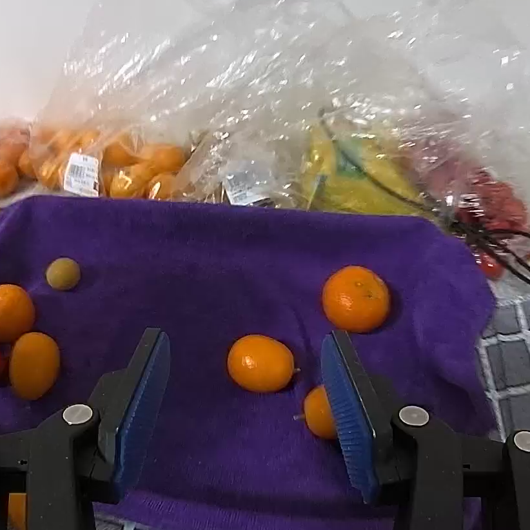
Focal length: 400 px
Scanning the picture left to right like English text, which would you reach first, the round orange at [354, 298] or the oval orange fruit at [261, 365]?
The oval orange fruit.

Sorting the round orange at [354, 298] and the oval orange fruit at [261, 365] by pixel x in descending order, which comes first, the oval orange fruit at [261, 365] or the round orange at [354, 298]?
The round orange.

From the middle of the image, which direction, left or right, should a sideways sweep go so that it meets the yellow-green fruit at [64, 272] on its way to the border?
Left.

